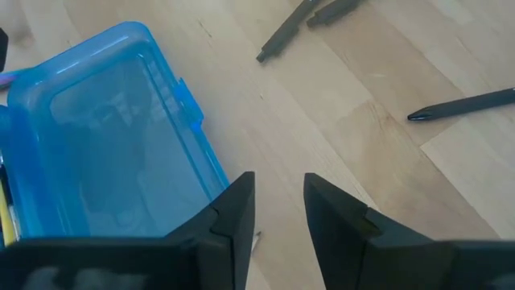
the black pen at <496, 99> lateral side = right
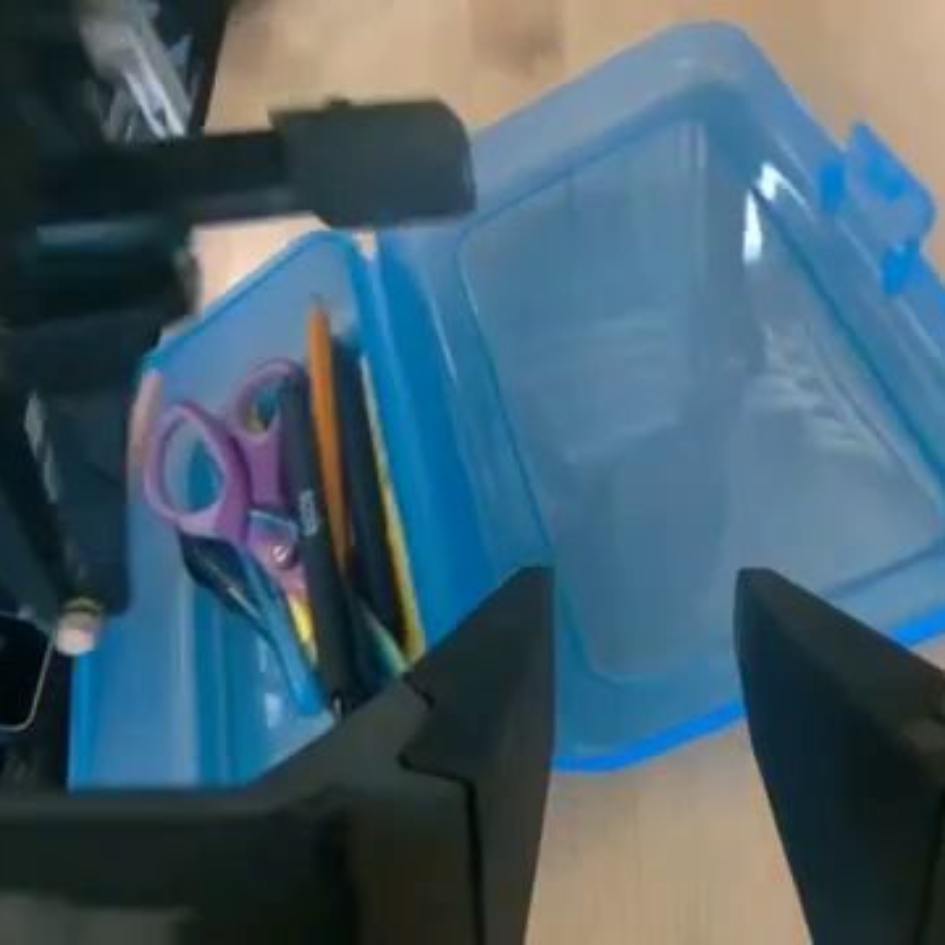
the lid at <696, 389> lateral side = right
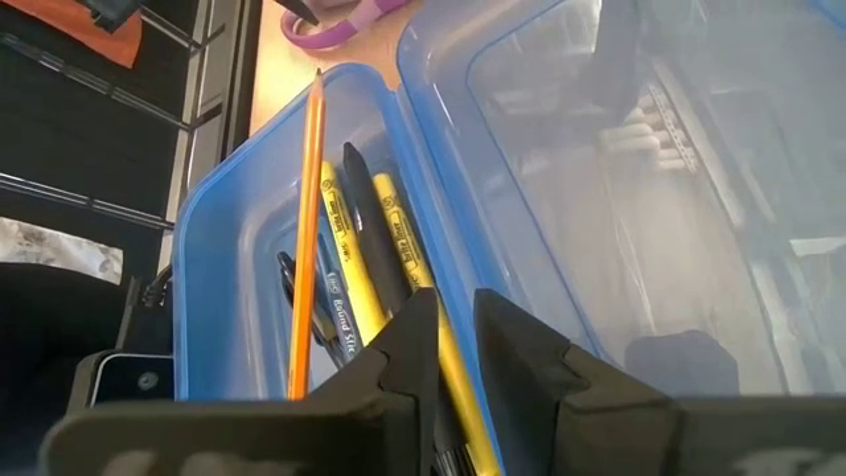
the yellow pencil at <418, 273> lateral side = left
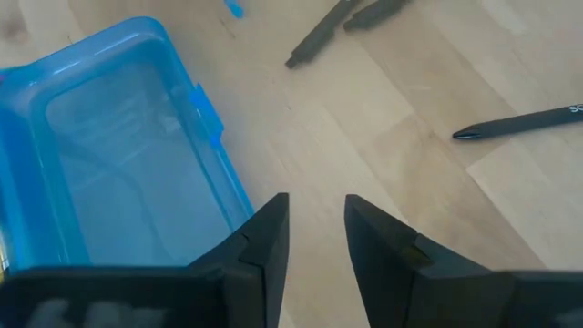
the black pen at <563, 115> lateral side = right
